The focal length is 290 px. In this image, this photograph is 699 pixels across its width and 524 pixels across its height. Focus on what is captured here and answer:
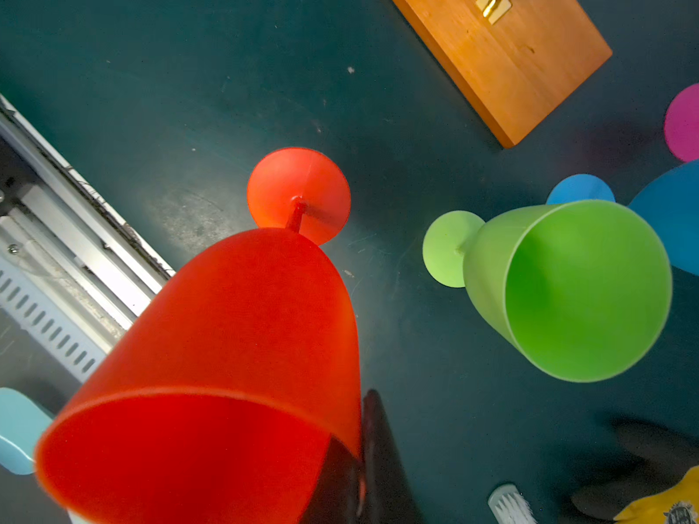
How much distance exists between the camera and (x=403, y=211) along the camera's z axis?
30.5 centimetres

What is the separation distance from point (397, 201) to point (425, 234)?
4.4cm

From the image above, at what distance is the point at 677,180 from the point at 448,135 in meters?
0.173

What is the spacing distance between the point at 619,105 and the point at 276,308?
0.404 m

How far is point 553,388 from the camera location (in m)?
0.330

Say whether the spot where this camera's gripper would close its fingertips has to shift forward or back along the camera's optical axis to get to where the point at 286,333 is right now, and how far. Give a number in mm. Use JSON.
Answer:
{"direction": "back", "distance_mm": 27}

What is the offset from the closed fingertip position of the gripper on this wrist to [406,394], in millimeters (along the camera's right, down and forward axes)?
(61, 89, 232)

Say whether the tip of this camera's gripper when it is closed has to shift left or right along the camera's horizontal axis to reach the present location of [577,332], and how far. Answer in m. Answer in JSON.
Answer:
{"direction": "right", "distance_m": 0.134}

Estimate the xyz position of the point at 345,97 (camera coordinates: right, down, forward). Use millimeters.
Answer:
(-4, -156, 290)

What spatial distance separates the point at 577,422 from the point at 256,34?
0.515m

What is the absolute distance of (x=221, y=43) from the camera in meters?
0.282

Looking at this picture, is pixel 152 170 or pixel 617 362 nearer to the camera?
pixel 617 362

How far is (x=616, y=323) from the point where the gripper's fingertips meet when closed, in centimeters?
16.2

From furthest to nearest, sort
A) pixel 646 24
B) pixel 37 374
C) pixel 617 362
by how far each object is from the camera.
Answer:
pixel 37 374
pixel 646 24
pixel 617 362

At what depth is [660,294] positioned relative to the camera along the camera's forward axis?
5.83 inches

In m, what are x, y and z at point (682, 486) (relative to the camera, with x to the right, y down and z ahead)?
(0.346, 0.218, 0.315)

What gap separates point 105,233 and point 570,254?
0.418 meters

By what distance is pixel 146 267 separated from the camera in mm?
316

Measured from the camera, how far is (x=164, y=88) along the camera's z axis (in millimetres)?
288

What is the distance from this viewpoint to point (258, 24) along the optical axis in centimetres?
28.0

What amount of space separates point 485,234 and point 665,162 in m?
0.287

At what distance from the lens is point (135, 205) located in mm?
303

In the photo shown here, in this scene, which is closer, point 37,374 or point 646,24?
point 646,24

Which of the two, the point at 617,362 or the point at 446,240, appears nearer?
the point at 617,362

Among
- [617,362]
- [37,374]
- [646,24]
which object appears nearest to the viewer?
[617,362]

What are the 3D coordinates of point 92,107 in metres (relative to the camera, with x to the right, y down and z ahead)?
(-0.259, -0.146, 0.291)

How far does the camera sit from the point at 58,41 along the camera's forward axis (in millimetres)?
283
